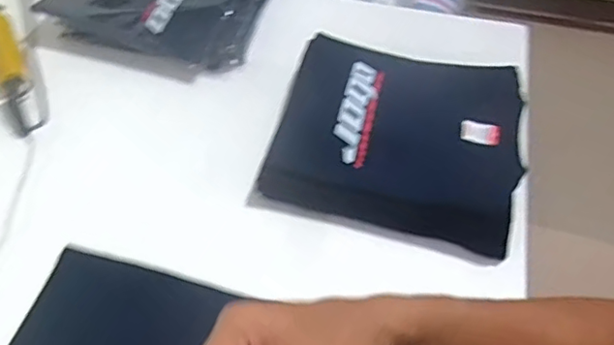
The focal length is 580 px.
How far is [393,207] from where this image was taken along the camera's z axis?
789 mm

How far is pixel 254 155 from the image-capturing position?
884 mm

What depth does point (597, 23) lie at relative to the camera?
8.000 ft

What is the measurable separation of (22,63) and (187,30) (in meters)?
0.30

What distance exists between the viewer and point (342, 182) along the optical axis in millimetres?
797

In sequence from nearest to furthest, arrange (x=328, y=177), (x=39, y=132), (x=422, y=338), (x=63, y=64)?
(x=422, y=338)
(x=328, y=177)
(x=39, y=132)
(x=63, y=64)

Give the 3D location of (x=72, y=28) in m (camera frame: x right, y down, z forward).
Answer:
(-0.430, -0.263, 1.013)

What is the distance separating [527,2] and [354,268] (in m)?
2.00

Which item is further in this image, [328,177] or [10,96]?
[10,96]

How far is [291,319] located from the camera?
0.31 m

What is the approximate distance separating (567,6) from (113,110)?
211.1 centimetres

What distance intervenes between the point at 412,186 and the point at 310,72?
0.770 feet

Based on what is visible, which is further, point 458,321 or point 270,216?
point 270,216

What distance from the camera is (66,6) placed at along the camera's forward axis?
100.7cm

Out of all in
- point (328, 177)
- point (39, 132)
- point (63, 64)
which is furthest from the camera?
point (63, 64)

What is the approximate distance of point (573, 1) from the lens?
2.40m

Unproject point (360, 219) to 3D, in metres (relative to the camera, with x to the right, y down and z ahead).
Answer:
(0.071, 0.062, 0.790)

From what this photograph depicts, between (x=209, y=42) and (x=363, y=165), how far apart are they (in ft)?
1.20

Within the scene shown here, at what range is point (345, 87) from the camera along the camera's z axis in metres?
0.88

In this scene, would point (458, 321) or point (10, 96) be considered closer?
point (458, 321)

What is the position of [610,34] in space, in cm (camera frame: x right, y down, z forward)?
(123.2, -56.7, 244.4)

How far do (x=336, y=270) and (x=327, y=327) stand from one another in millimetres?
481

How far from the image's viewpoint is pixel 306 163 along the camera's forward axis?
2.646ft
